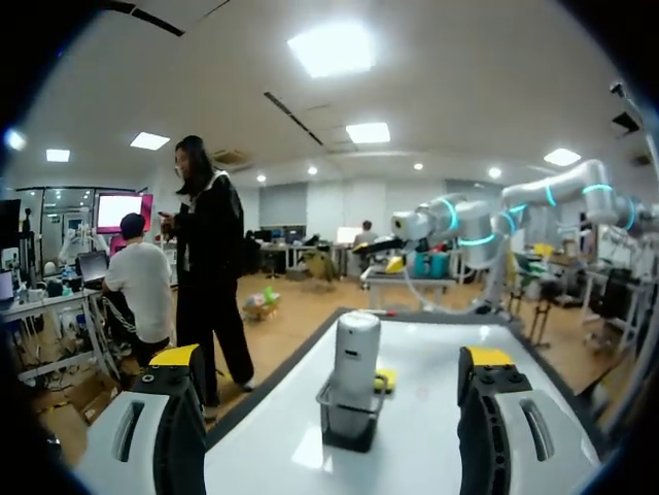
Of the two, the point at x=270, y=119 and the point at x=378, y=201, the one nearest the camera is the point at x=270, y=119.
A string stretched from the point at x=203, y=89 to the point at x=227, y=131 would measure 1.11 metres.
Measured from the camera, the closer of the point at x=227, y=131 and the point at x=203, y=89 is the point at x=203, y=89.
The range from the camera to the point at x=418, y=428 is 0.24 metres.
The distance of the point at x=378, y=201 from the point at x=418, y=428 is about 4.95 metres.
